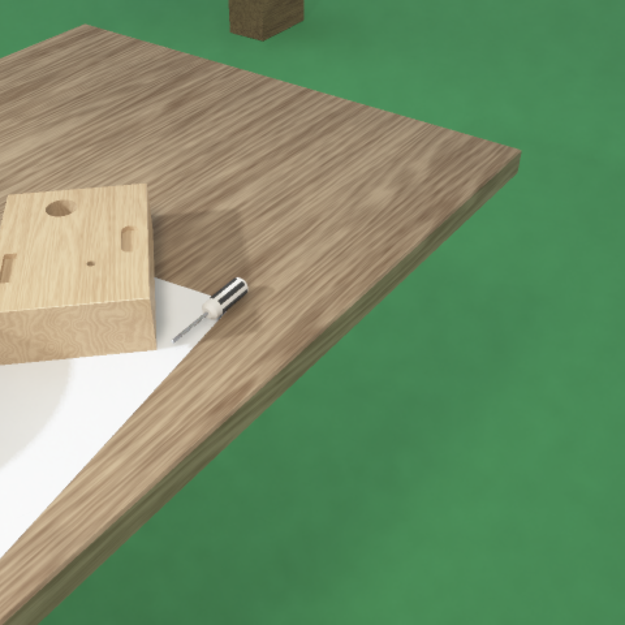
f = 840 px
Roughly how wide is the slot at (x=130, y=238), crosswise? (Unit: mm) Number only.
14
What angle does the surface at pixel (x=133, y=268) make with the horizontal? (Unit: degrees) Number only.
0
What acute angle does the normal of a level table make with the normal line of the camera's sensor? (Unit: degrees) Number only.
51
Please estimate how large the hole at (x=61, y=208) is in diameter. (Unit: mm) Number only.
27
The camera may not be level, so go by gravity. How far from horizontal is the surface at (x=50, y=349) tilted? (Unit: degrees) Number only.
90
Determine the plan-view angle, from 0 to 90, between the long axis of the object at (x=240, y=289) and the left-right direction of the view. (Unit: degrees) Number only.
56
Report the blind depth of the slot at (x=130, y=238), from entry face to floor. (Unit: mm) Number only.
5
